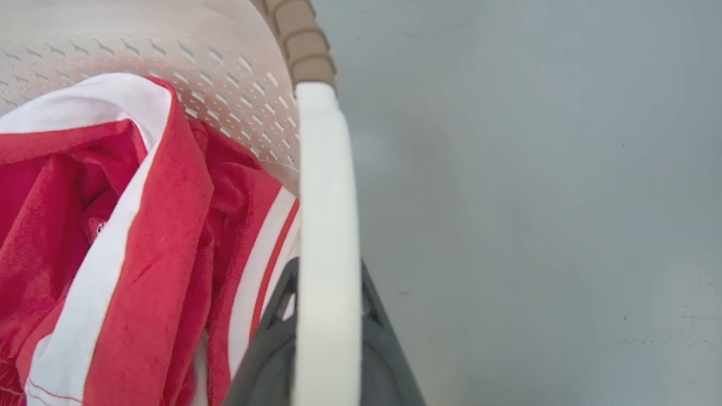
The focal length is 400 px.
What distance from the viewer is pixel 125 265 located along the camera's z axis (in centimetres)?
13.6

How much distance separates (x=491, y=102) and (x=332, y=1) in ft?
0.688

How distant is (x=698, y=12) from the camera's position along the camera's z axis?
383mm

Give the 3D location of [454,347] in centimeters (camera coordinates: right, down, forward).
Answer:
(7.8, 12.1, 33.4)

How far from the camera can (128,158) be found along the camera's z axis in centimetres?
17.7

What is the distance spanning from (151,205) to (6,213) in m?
0.081

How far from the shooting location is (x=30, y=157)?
0.531ft

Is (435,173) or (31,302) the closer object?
(31,302)

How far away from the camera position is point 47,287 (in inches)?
6.34

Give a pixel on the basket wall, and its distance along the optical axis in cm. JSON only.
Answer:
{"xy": [42, 10], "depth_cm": 15.3}

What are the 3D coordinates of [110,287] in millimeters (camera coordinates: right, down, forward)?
(-90, 30, 132)

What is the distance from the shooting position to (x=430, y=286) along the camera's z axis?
34.8cm

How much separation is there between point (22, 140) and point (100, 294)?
8.9 centimetres

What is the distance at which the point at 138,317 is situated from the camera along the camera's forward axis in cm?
13.4

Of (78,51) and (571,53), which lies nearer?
(78,51)

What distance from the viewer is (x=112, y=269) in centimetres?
13.4

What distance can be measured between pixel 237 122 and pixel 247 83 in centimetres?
2.9

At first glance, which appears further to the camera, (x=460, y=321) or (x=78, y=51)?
(x=460, y=321)
